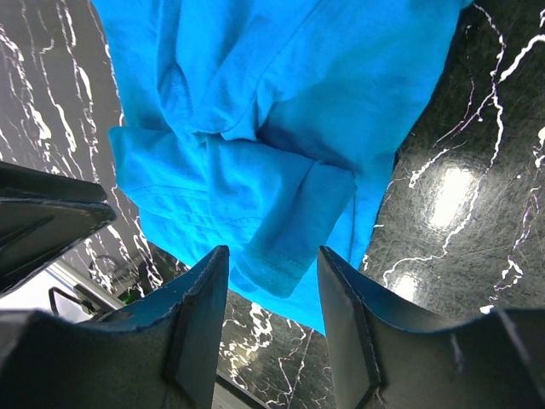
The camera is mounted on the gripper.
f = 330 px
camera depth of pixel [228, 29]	6 in
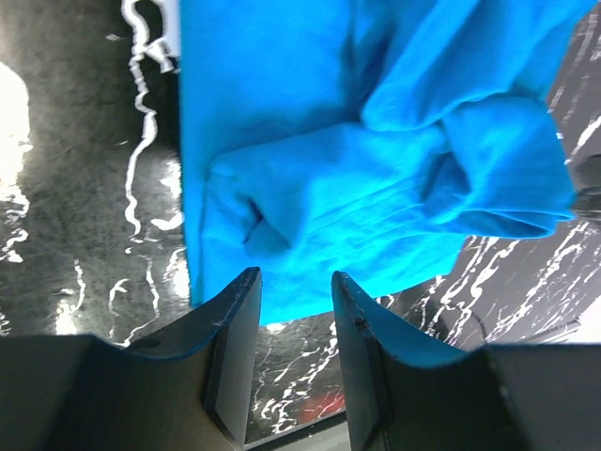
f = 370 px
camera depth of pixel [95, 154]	6 in
